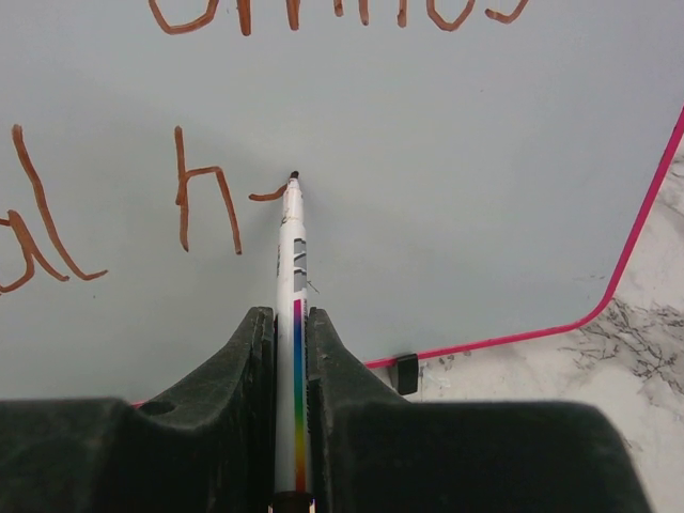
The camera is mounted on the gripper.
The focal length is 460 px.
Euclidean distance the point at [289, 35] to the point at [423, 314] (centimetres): 16
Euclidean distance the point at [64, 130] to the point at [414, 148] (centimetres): 14
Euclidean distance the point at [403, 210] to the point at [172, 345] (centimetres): 14
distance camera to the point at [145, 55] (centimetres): 16
